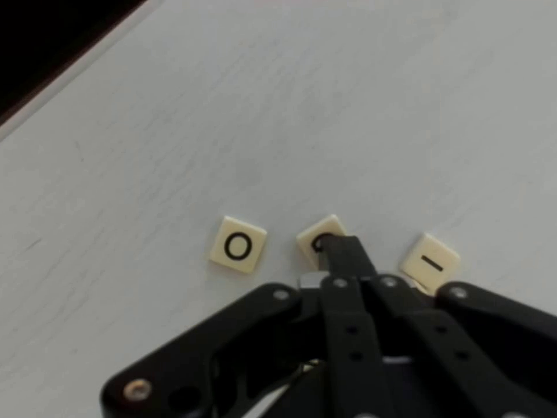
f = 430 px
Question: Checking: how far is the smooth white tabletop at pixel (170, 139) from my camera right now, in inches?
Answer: 6.5 inches.

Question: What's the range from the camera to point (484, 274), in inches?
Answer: 7.3 inches.

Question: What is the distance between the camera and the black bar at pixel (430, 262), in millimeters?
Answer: 180 millimeters.

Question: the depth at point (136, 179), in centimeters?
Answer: 16.6 centimeters.

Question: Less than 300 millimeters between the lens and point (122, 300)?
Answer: Yes.

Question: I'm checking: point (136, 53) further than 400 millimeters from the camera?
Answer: No.

